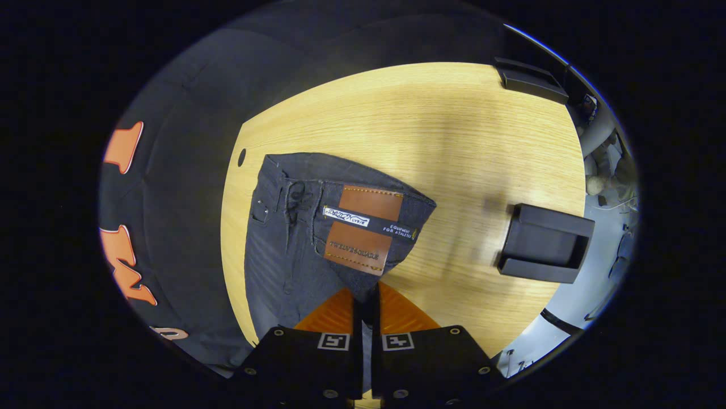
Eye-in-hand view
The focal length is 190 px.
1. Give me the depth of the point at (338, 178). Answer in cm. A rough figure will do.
Approximately 19 centimeters.
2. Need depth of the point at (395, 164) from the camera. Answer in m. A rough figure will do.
Approximately 0.16 meters.
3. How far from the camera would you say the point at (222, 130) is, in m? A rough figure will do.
Approximately 0.39 meters.
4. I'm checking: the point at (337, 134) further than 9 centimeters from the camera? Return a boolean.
True
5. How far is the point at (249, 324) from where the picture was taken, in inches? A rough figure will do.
Approximately 15 inches.
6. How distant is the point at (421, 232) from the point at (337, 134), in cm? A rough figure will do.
Approximately 16 centimeters.
